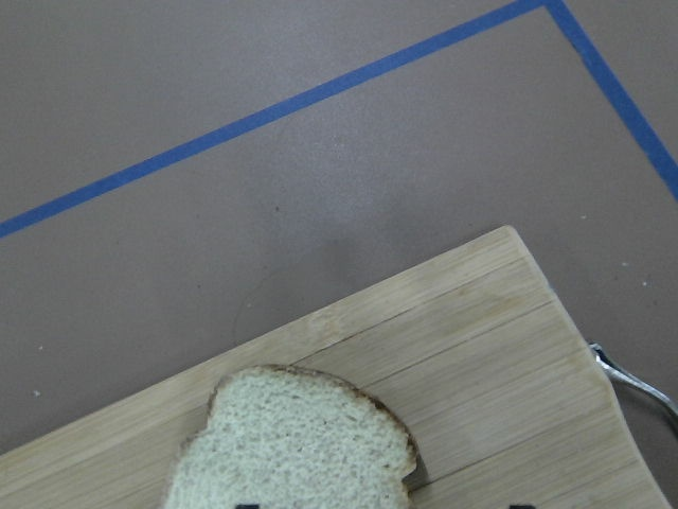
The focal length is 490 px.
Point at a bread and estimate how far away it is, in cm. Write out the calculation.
Pixel: (292, 439)
Edge pixels: (194, 437), (411, 437)
Span in the image = 411 - 194 = 217 px
Physical span ≈ 9.2 cm
Depth = focal length × physical span / span in the image = 490 × 9.2 / 217 = 20.8 cm
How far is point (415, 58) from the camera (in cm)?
28.3
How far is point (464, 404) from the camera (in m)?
0.21
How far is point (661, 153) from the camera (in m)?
0.24
